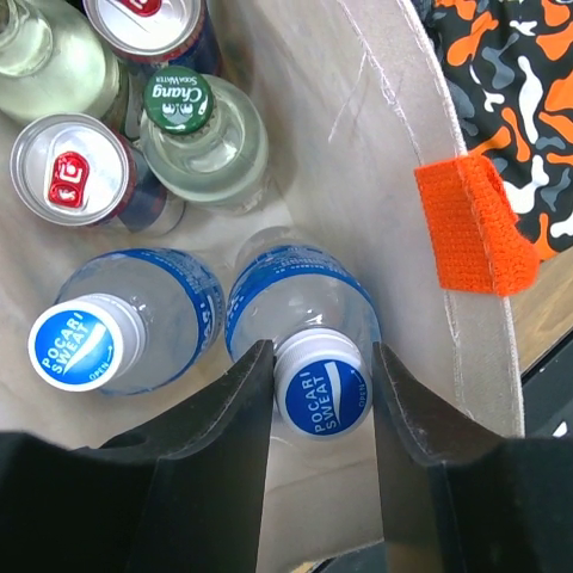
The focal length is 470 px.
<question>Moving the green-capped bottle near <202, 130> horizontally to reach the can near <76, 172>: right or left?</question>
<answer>left</answer>
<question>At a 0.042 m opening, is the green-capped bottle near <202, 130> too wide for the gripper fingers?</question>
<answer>yes</answer>
